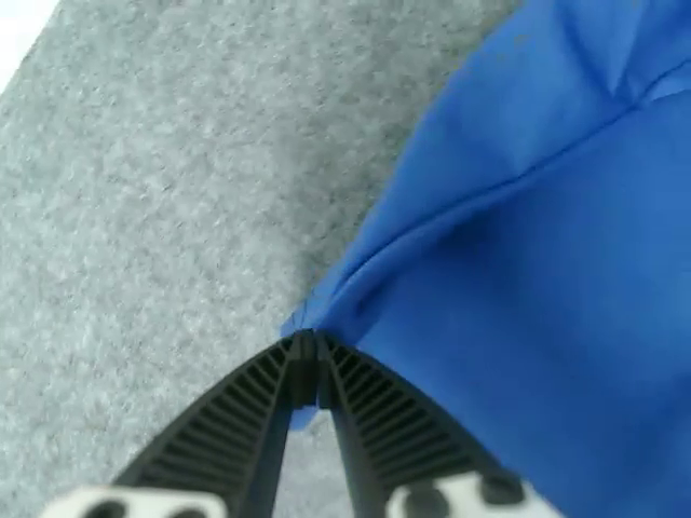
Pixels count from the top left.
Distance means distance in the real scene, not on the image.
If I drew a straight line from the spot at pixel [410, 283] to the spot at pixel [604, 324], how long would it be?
6.4 centimetres
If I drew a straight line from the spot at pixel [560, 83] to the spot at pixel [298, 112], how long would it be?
9.6 centimetres
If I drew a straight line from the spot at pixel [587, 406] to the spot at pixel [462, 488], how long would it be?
10.9 centimetres
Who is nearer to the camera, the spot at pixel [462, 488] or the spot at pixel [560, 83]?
the spot at pixel [462, 488]
